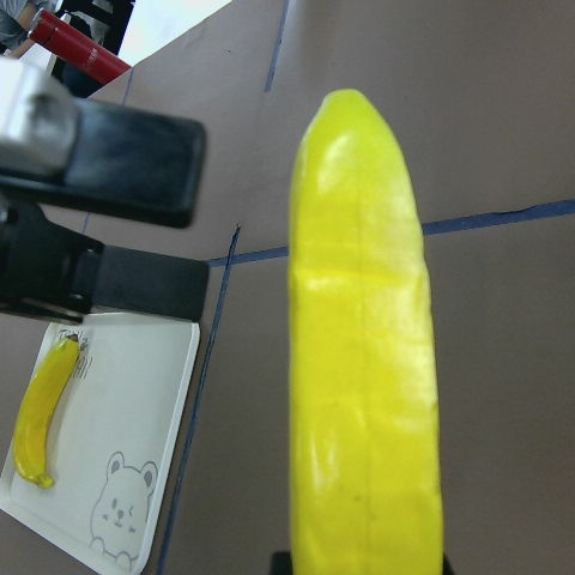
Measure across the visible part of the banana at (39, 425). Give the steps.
Actual size ≈ 17.4 cm
Endpoints: (28, 481), (56, 342)
Size in pixels = sqrt((56 - 28)^2 + (481 - 342)^2) = 142 px
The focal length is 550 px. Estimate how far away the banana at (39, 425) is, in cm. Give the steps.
Distance from the camera = focal length * actual size / size in pixels = 550 * 17.4 / 142 = 67.4 cm
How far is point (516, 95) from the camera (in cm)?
39.6
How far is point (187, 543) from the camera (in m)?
0.482
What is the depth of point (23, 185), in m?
0.144
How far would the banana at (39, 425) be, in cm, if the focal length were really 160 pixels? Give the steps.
Distance from the camera = focal length * actual size / size in pixels = 160 * 17.4 / 142 = 19.6 cm
